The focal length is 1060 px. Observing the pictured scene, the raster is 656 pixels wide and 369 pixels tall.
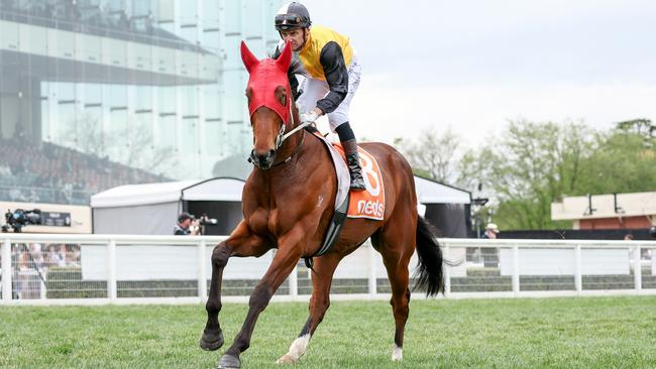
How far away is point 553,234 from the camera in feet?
107

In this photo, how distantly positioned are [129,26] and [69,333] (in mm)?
22493

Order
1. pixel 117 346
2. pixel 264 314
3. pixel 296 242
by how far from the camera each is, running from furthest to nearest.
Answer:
pixel 264 314, pixel 117 346, pixel 296 242

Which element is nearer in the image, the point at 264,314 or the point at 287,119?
the point at 287,119

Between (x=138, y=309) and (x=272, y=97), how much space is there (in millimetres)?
8200

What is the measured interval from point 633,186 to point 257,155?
200 ft

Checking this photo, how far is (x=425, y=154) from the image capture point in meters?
62.2

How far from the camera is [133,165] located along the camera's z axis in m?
30.9

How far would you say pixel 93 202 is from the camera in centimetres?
2308

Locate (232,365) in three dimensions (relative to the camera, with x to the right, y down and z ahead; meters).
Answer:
(-0.54, 1.03, 6.05)

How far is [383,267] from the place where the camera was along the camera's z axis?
18.2m

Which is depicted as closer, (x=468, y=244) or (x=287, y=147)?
(x=287, y=147)

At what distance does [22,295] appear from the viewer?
47.8 feet

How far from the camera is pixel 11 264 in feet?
47.6

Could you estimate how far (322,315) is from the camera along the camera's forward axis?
7688 mm

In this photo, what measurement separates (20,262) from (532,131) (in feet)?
166

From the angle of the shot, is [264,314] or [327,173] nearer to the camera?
[327,173]

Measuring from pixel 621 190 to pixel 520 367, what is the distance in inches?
2355

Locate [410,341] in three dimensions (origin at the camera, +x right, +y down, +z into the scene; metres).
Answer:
(0.74, 1.42, 9.61)

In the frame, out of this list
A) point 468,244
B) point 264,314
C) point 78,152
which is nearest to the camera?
point 264,314

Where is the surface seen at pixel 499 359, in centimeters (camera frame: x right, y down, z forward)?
(118, 121, 736)

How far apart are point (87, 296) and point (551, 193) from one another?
5125cm

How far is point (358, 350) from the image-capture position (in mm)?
8469
